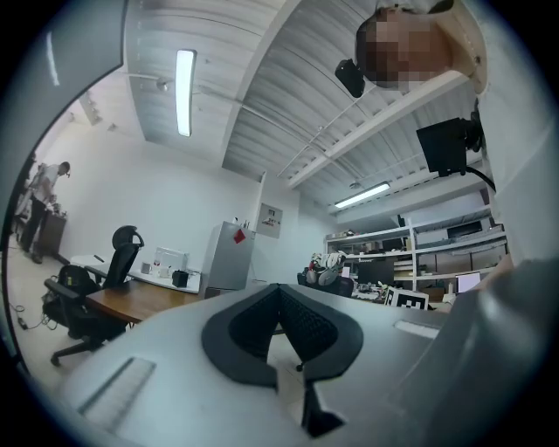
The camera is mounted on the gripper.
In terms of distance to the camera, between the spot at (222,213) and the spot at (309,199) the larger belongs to the spot at (309,199).
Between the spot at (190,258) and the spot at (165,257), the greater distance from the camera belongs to the spot at (190,258).
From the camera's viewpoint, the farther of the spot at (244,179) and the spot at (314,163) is the spot at (244,179).
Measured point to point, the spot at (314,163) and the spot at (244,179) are 142cm apart.
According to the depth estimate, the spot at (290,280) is 250cm from the camera.
